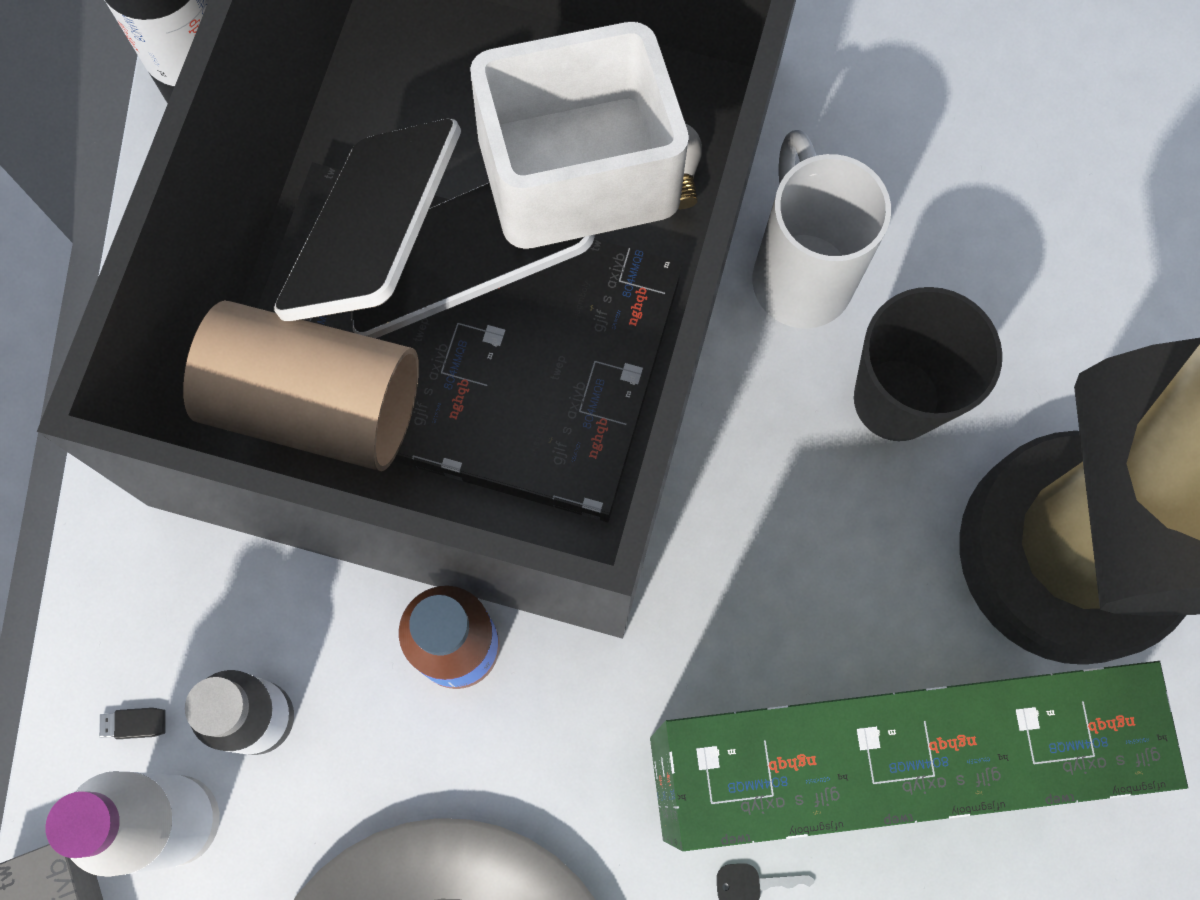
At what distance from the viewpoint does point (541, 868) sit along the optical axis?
752 millimetres

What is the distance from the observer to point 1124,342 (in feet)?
2.790

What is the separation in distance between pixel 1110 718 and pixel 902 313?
0.872 feet

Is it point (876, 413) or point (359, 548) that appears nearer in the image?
point (359, 548)

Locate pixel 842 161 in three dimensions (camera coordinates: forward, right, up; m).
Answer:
(0.762, 0.137, 0.163)

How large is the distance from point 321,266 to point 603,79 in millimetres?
191

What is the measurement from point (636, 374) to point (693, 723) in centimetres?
26.2

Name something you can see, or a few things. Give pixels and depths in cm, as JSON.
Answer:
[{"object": "bin", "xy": [575, 124], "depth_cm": 77.5}, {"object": "bottle", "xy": [239, 713], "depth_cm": 69.5}]

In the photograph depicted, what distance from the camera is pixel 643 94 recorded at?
758mm

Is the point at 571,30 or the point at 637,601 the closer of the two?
the point at 637,601

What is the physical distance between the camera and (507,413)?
80.8 centimetres

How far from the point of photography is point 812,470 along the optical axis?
0.828 metres

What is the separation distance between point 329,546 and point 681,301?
26.8 centimetres

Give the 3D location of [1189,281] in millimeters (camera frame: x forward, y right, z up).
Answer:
(861, 377, 108)

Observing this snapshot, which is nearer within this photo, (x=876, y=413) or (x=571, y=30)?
(x=876, y=413)

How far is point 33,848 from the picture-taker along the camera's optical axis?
2.521 ft

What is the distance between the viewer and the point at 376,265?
71.0cm

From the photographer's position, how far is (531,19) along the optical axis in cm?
90.2
